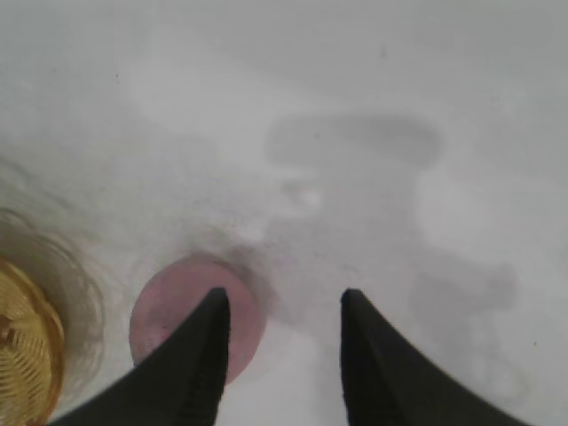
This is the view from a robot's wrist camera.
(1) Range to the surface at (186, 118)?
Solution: 0.239 meters
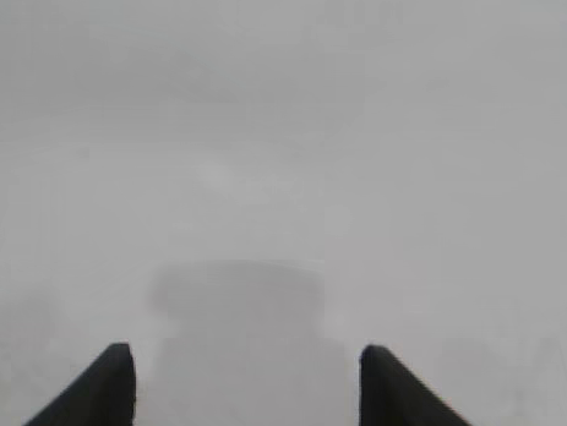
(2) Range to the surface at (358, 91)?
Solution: 0.355 meters
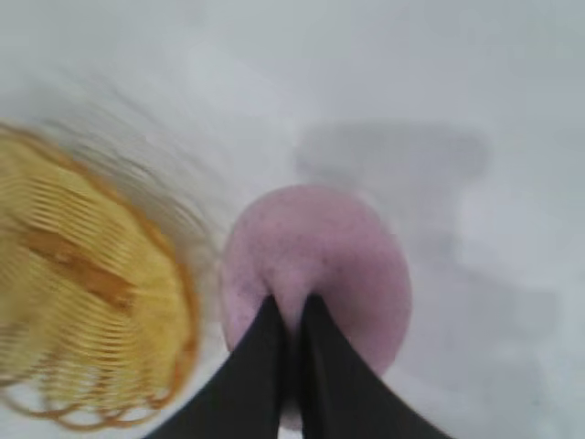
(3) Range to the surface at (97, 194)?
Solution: 0.235 meters
